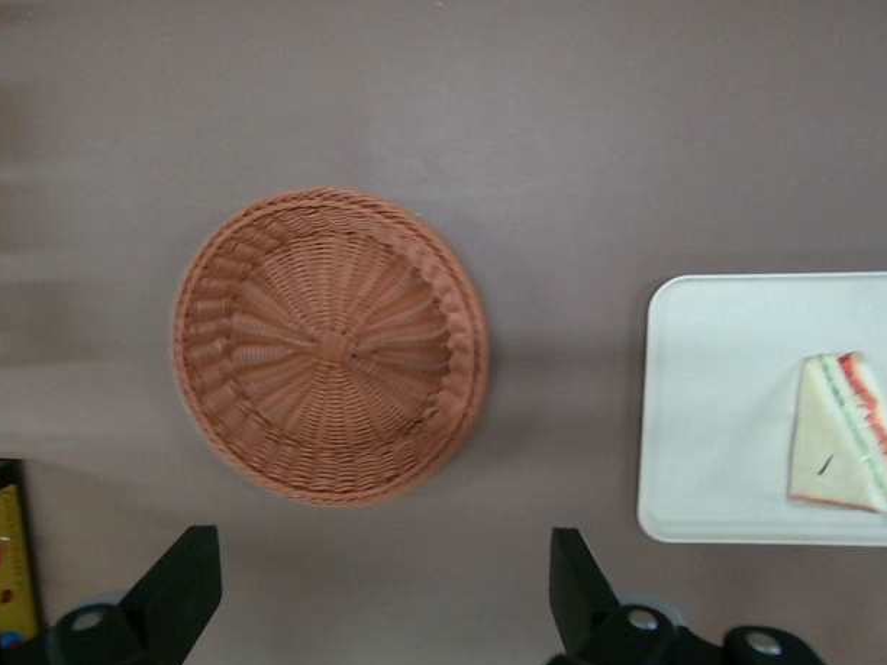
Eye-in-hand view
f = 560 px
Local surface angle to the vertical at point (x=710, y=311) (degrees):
89
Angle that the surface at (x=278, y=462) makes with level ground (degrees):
55
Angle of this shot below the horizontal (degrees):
81
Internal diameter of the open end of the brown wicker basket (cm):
27.5
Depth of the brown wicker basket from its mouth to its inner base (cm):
4.6
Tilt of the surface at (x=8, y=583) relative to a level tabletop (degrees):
90
